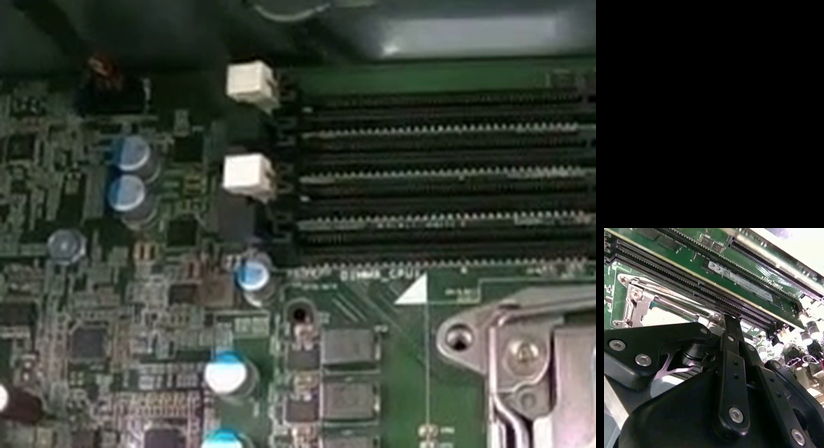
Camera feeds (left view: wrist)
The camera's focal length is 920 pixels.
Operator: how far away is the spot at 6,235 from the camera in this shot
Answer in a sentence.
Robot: I'd estimate 21 cm.
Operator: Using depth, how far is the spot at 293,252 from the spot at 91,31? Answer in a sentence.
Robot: I'd say 6 cm.
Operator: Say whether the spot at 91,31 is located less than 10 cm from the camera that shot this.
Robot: no
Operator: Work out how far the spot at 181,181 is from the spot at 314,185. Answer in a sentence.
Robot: The distance is about 3 cm.
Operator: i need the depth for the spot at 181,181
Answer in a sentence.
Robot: It's roughly 20 cm from the lens.
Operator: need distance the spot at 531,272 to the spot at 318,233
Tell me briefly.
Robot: Just about 4 cm.
